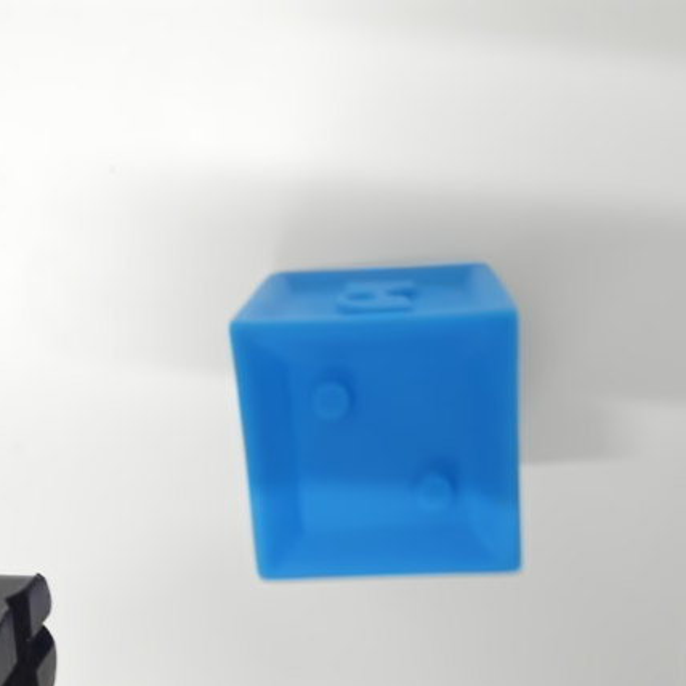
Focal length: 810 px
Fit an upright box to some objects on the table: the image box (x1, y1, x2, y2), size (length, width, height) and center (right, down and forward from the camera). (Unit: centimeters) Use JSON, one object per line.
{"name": "blue cube", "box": [231, 264, 521, 579], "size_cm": [5.4, 5.1, 5.1], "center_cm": [0.9, 1.3, 17.6]}

